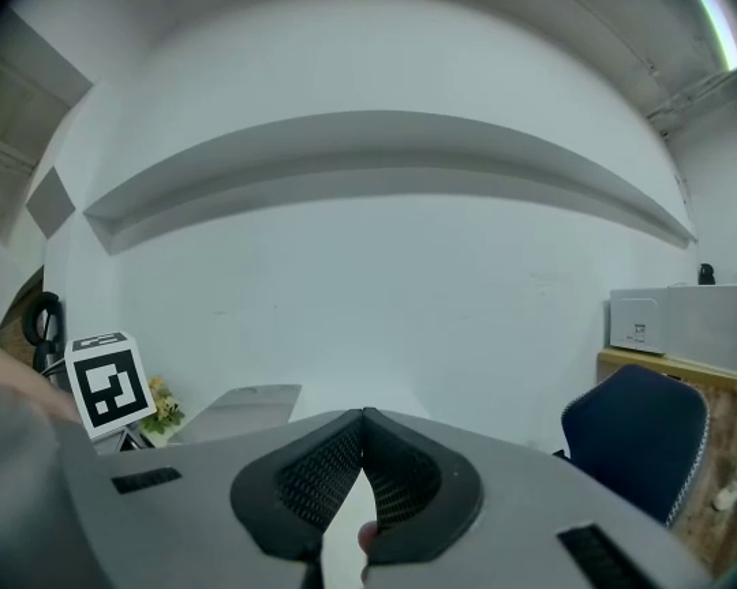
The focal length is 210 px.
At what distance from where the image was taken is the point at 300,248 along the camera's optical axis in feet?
1.737

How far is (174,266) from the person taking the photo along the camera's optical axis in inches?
19.56

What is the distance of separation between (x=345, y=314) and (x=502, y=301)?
0.465 meters

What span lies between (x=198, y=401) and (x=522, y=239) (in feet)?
3.767

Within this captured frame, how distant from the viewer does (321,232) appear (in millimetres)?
536

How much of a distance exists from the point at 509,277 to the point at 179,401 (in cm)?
112.0

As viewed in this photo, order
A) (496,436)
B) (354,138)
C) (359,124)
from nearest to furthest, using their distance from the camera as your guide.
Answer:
(359,124) < (354,138) < (496,436)

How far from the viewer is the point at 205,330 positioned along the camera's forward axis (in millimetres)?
494

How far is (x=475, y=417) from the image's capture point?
0.534 metres

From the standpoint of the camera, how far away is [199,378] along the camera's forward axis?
18.94 inches

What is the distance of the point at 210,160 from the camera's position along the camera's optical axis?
17.35 inches

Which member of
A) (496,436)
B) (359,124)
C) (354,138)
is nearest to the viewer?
(359,124)

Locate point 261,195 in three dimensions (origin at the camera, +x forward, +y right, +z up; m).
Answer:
(0.530, -0.307, 0.291)

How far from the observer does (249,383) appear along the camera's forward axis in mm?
494

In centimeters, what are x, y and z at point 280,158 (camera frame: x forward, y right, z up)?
(52.3, -25.4, 40.4)

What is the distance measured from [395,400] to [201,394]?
1.922ft

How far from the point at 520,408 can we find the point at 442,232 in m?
0.633

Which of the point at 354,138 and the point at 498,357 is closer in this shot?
the point at 354,138

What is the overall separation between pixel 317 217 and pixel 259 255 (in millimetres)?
188

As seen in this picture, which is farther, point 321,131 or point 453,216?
point 453,216

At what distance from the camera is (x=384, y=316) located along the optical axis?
20.99 inches

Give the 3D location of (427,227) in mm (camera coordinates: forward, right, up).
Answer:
(557, 166, 190)

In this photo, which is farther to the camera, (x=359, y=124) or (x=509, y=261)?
(x=509, y=261)
